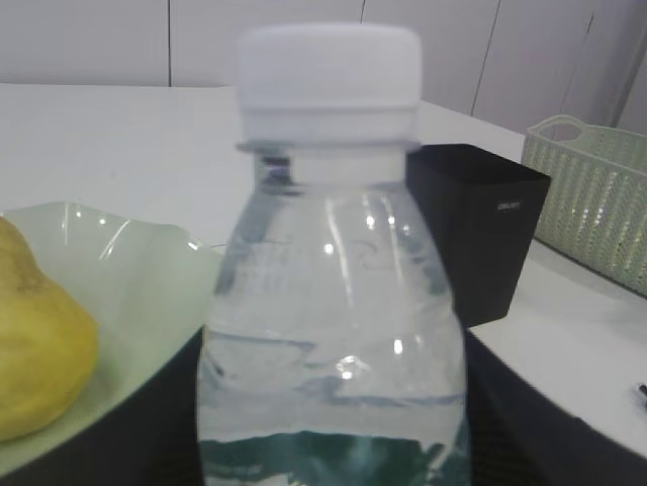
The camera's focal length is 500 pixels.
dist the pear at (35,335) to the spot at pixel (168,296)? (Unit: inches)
3.1 in
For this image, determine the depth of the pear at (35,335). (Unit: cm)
19.0 cm
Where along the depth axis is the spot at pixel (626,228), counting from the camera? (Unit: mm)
385 mm
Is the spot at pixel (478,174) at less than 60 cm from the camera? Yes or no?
yes
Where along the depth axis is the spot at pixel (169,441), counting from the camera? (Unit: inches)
2.9 in
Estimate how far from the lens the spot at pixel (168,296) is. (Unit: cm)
26.3 cm
